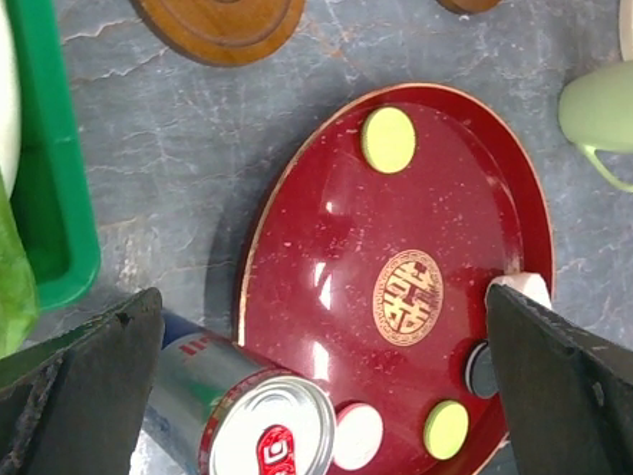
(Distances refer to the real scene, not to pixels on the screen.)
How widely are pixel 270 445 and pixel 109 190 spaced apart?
160 mm

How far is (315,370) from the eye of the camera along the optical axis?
0.367 metres

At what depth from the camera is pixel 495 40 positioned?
45.5 cm

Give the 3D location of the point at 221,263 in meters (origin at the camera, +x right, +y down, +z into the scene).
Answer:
(-0.055, 0.015, 0.327)

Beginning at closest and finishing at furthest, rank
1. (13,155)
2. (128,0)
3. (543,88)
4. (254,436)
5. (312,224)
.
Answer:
(254,436) → (13,155) → (128,0) → (312,224) → (543,88)

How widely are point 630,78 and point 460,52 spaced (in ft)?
0.497

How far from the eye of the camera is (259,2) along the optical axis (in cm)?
31.8

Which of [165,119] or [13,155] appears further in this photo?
[165,119]

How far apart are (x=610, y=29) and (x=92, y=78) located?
515 mm

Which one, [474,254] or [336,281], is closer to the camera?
[336,281]

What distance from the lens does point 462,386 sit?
45.3 cm

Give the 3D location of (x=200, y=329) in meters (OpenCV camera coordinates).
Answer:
(-0.053, 0.042, 0.259)

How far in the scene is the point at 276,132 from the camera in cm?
34.2

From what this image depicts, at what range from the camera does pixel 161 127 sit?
30.0cm

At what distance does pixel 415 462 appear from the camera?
429 mm

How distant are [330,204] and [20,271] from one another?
0.679 feet

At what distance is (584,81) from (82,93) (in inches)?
16.82

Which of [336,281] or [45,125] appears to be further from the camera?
[336,281]

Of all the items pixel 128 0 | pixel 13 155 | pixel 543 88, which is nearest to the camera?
pixel 13 155

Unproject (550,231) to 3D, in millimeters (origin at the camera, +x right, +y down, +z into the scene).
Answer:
(198, -5, 470)

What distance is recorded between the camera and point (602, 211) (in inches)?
22.52

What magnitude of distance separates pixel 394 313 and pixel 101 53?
25.1 cm

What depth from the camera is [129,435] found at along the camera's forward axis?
0.127 m
